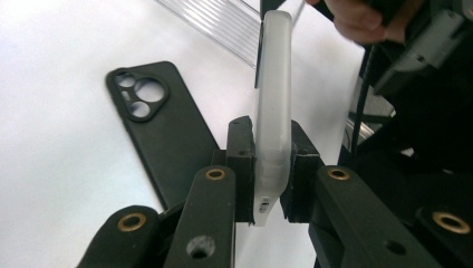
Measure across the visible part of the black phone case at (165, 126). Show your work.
Real span ≈ 7.4 cm
Endpoints: (133, 142), (199, 111)
Apparent span = √((199 - 133)² + (142 - 111)²) = 73 px
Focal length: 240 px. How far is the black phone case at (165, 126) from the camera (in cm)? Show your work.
Distance = focal length · real span / apparent span = 240 · 7.4 / 73 = 24.3 cm
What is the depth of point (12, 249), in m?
0.17
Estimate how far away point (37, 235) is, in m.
0.18
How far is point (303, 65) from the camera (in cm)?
39.0
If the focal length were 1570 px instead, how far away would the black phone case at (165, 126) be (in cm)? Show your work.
Distance = focal length · real span / apparent span = 1570 · 7.4 / 73 = 159.2 cm
